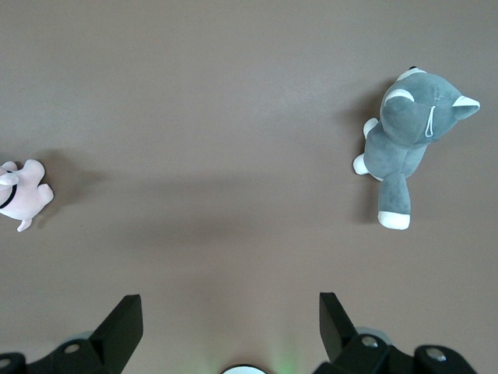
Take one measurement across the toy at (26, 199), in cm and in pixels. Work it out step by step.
Real size ≈ 14.2 cm
Edges: (26, 160), (26, 227)
Size in pixels = 227 - 160 = 67 px
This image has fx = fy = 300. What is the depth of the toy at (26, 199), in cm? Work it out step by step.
Distance from the camera = focal length × real size / size in pixels = 300 × 14.2 / 67 = 63.6 cm
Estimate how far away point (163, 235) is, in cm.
65.4
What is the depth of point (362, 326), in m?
0.681
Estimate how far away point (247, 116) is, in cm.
59.9
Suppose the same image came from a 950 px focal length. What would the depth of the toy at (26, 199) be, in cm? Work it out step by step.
Distance from the camera = focal length × real size / size in pixels = 950 × 14.2 / 67 = 201.3 cm
